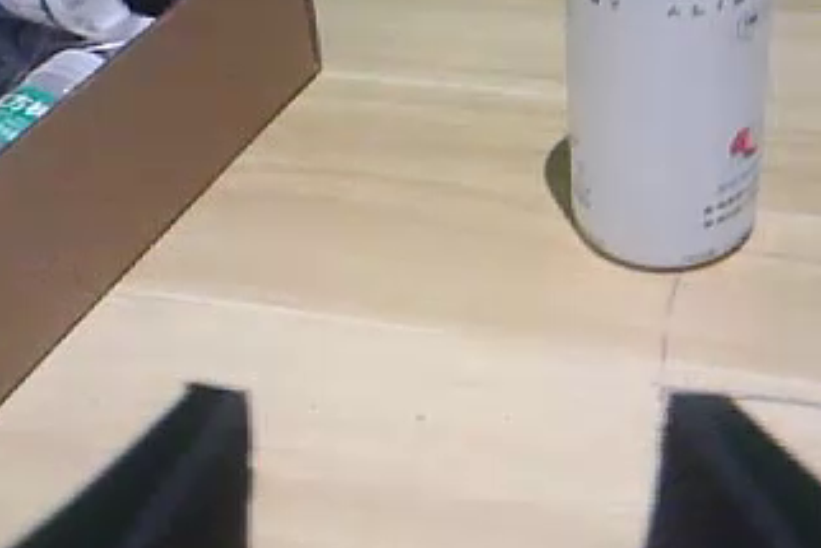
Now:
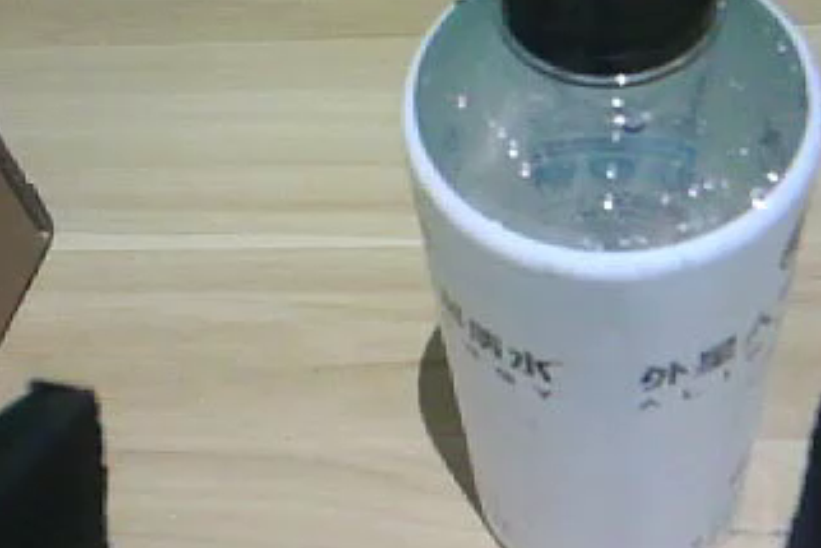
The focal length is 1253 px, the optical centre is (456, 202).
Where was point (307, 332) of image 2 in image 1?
[479, 130]
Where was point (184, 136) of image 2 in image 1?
[418, 31]
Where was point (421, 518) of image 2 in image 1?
[534, 222]
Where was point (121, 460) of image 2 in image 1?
[352, 175]
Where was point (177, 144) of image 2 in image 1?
[413, 34]
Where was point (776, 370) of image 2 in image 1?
[793, 177]
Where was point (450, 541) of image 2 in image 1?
[550, 234]
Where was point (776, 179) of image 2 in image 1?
out of view
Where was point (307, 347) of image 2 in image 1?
[477, 137]
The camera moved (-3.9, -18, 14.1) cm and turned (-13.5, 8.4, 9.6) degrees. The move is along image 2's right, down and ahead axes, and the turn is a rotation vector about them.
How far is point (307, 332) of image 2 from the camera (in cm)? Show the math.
Same point in image 1: (479, 130)
Lens distortion: small
Without the rotation = (479, 130) rotated by (13.5, -8.4, -9.6) degrees = (253, -164)
Disparity in y = -164 - 332 = -496 px
Pixels from centre = -164 - 202 = -366 px
Depth = (focal length * move down - pixels from centre * move ahead) / disparity = (1253 * (-18) - (-366) * 14.1) / (-496) = (-22554 - (-5160.6)) / (-496) = -17393.4 / (-496) = 35.1 cm
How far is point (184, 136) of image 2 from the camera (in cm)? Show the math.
Same point in image 1: (418, 31)
Lens distortion: small
Without the rotation = (418, 31) rotated by (13.5, -8.4, -9.6) degrees = (167, -265)
Disparity in y = -265 - 136 = -401 px
Pixels from centre = -265 - 202 = -467 px
Depth = (focal length * move down - pixels from centre * move ahead) / disparity = (1253 * (-18) - (-467) * 14.1) / (-401) = (-22554 - (-6584.7)) / (-401) = -15969.3 / (-401) = 39.8 cm
